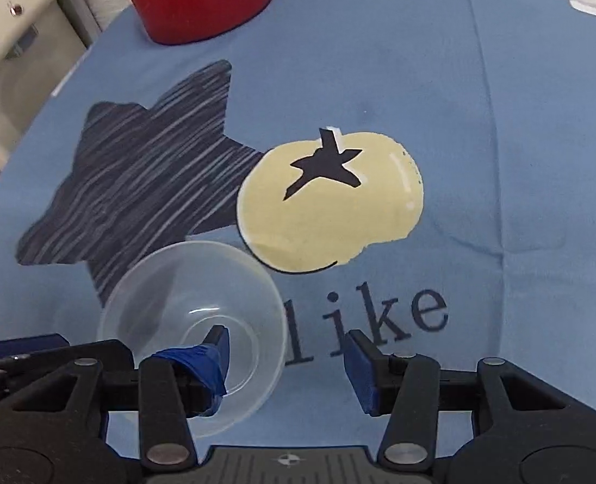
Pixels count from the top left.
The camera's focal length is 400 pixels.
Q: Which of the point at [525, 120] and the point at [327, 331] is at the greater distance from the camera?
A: point at [525, 120]
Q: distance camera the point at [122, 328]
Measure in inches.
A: 6.8
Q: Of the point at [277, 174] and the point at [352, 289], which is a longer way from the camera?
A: point at [277, 174]
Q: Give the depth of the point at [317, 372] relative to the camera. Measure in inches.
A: 7.4
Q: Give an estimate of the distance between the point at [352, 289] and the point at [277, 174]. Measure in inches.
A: 3.5
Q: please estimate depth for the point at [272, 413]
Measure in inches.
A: 7.1
